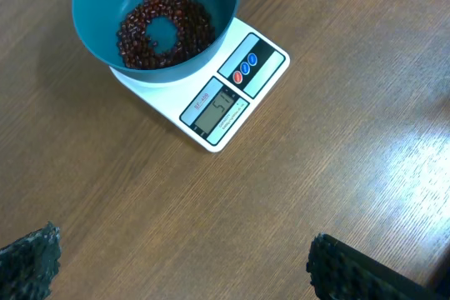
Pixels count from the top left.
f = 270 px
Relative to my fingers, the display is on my right.
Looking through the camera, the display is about 12.7 inches away.
